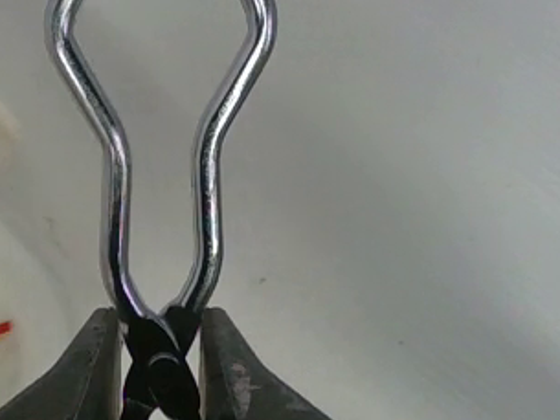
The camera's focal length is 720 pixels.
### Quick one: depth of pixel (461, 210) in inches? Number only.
14.5

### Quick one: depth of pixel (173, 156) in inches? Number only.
14.4

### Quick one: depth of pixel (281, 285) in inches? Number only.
14.3

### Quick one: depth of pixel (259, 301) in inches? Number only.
14.3

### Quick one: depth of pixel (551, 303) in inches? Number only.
14.4

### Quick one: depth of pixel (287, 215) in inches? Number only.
14.4

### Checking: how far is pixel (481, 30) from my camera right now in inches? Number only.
14.8

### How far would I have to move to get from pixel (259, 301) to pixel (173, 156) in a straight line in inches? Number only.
3.4

